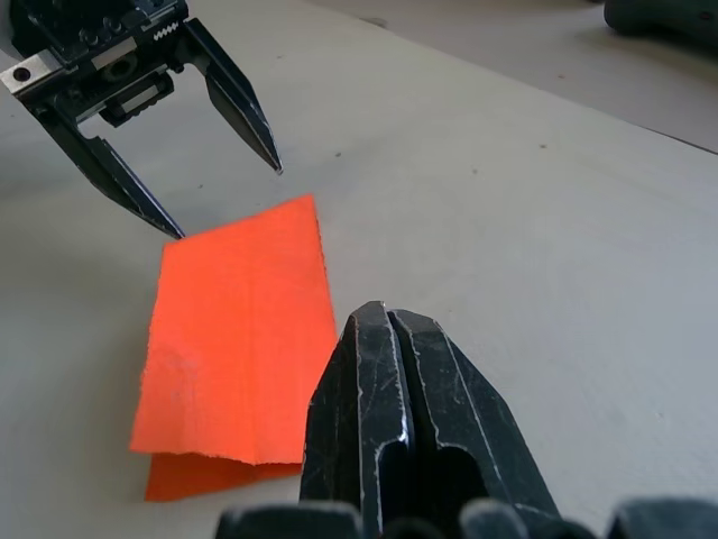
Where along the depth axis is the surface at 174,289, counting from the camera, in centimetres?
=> 16.5 centimetres
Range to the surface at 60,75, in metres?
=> 0.172 metres
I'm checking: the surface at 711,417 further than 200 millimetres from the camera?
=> nope
